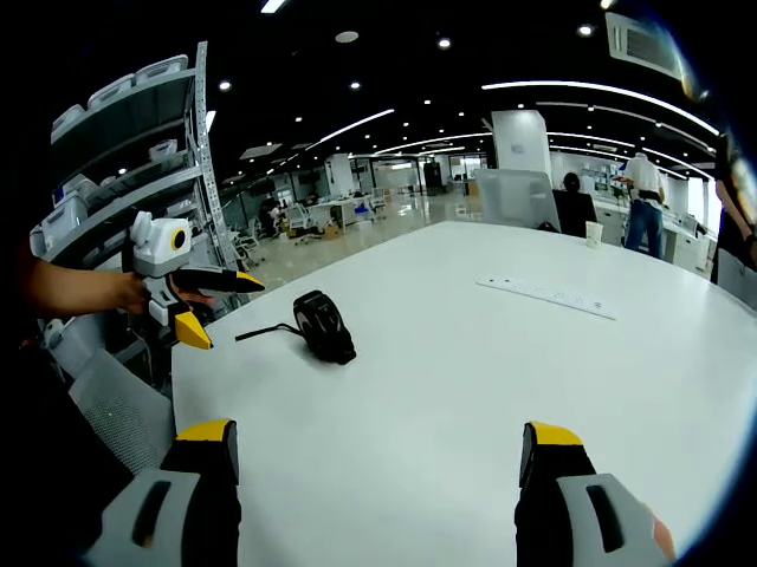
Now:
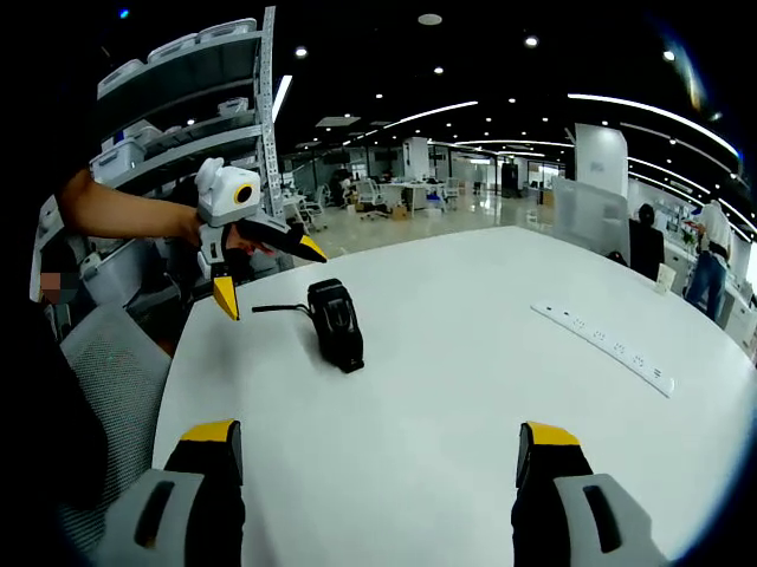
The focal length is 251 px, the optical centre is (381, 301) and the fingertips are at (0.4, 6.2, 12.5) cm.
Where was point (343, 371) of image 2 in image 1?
[340, 364]
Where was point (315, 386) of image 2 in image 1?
[314, 387]
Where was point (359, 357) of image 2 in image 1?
[351, 348]
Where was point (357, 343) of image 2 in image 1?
[347, 338]
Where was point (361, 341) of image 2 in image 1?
[349, 336]
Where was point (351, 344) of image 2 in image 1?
[342, 340]
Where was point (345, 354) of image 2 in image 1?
[339, 350]
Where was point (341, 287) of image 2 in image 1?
[323, 295]
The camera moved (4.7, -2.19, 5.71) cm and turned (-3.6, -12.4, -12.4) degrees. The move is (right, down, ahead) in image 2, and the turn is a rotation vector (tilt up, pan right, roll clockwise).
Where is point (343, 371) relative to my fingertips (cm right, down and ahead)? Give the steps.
Same point in image 1: (340, 364)
Lens distortion: small
Corrected for the turn = (340, 364) rotated by (3.6, 12.4, 12.4) degrees = (384, 342)
Parallax in x = 384 - 343 = 41 px
Pixels from centre = 384 - 381 = 3 px
Depth = (focal length · move right - pixels from centre · move ahead) / parallax = (251 · 4.7 - 3 · 5.71) / 41 = (1179.7 - 17.13) / 41 = 1162.57 / 41 = 28.4 cm
Right of the camera ≈ -4.4 cm
Down from the camera ≈ 8.2 cm
Offset = (right, down, depth) - fingertips = (-4.4, 8.2, 28.4) - (0.4, 6.2, 12.5) = (-4.8, 2.0, 15.9) cm
Between the fingers? no
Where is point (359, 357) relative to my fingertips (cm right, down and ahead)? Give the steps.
Same point in image 1: (351, 348)
Lens distortion: small
Corrected for the turn = (351, 348) rotated by (3.6, 12.4, 12.4) degrees = (398, 330)
Parallax in x = 398 - 359 = 39 px
Pixels from centre = 398 - 381 = 17 px
Depth = (focal length · move right - pixels from centre · move ahead) / parallax = (251 · 4.7 - 17 · 5.71) / 39 = (1179.7 - 97.07) / 39 = 1082.63 / 39 = 27.8 cm
Right of the camera = (x - centre x) · depth / focal length = (359 - 381) · 27.8 / 251 = -2.4 cm
Down from the camera = (y - centre y) · depth / focal length = (357 - 301) · 27.8 / 251 = 6.2 cm
Offset = (right, down, depth) - fingertips = (-2.4, 6.2, 27.8) - (0.4, 6.2, 12.5) = (-2.8, 0.0, 15.3) cm
Between the fingers? no
